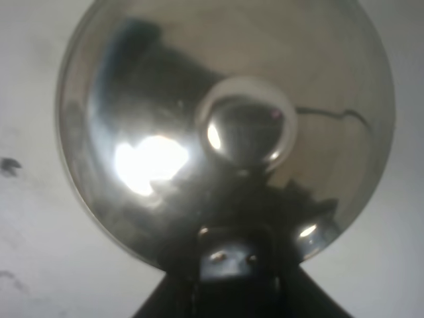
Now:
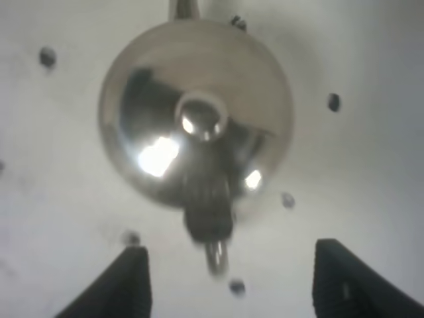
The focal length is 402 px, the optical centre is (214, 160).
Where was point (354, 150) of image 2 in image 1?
[404, 174]
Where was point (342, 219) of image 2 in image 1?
[384, 247]
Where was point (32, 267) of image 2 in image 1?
[50, 279]
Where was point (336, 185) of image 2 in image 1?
[381, 210]
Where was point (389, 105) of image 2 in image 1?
out of view
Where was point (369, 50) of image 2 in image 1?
out of view
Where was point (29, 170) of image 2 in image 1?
[51, 176]
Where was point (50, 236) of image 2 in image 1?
[71, 247]
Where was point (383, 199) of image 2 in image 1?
out of view
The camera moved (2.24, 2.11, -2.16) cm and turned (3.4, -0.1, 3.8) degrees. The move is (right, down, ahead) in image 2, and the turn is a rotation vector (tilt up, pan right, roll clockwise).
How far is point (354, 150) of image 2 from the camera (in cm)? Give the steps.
Same point in image 1: (404, 174)
Lens distortion: small
Without the rotation = (404, 174) rotated by (-3.4, 0.1, -3.8) degrees = (407, 185)
Disparity in x = 407 − 354 = 53 px
Pixels from centre = 407 − 214 = 193 px
Depth = (focal length × move right − pixels from centre × move ahead) ÷ disparity = (402 × 2.24 − 193 × (-2.16)) ÷ 53 = (900.48 − (-416.88)) ÷ 53 = 1317.36 ÷ 53 = 24.9 cm
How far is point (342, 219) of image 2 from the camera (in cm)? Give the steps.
Same point in image 1: (384, 247)
Lens distortion: small
Without the rotation = (384, 247) rotated by (-3.4, 0.1, -3.8) degrees = (393, 261)
Disparity in x = 393 − 342 = 51 px
Pixels from centre = 393 − 214 = 179 px
Depth = (focal length × move right − pixels from centre × move ahead) ÷ disparity = (402 × 2.24 − 179 × (-2.16)) ÷ 51 = (900.48 − (-386.64)) ÷ 51 = 1287.12 ÷ 51 = 25.2 cm
